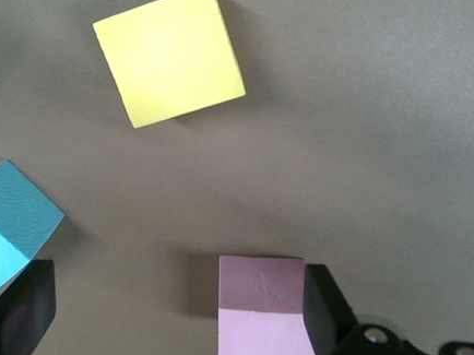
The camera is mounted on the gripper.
To put the yellow block @ (167, 49) on the opposite side of the pink block @ (264, 346) in the camera's view, should it be moved right or left?
Answer:
right
Supposing the image were spun a quarter turn twice, would the yellow block @ (167, 49) lie to the left or right of the pink block @ (264, 346)?
Answer:
right
